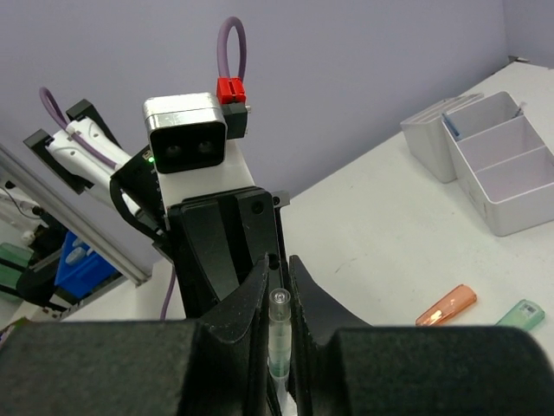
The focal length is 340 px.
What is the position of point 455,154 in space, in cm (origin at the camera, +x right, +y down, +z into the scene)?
(26.2, -8.9, 51.5)

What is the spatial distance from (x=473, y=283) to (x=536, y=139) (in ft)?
0.696

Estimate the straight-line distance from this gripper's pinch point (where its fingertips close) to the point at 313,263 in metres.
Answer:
0.472

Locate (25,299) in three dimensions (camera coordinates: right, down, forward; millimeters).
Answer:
(-1162, 386, 1512)

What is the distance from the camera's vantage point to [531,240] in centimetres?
45.3

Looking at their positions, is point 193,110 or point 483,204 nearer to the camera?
point 193,110

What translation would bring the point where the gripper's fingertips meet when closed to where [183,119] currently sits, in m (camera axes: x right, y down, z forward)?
(-0.050, -0.066, 0.023)

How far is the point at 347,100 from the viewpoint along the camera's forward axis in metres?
0.759

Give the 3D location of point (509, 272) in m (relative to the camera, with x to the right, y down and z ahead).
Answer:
(0.293, 0.077, 0.437)

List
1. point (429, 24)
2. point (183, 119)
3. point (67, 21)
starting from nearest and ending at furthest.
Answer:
point (183, 119) < point (67, 21) < point (429, 24)

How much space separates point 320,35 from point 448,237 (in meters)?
0.456

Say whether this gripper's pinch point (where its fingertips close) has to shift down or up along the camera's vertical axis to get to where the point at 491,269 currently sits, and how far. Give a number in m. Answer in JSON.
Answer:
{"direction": "down", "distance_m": 0.057}

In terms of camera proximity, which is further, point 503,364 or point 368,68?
point 368,68

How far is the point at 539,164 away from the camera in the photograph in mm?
440

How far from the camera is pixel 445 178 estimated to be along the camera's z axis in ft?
1.934

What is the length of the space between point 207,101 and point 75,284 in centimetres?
101.5

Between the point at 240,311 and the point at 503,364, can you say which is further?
the point at 240,311

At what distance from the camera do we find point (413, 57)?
2.450ft

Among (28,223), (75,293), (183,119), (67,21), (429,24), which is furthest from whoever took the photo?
(28,223)

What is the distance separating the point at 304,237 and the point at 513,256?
35.2 centimetres

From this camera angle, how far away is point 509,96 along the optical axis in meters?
0.479

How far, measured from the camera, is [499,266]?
0.449m

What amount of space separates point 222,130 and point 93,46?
0.552 metres

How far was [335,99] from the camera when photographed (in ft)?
2.458

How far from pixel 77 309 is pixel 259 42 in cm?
83.0

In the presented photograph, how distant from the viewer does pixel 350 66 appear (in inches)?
28.36

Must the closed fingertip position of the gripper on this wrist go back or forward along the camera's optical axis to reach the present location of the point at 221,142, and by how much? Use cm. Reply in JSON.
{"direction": "forward", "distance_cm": 4.3}
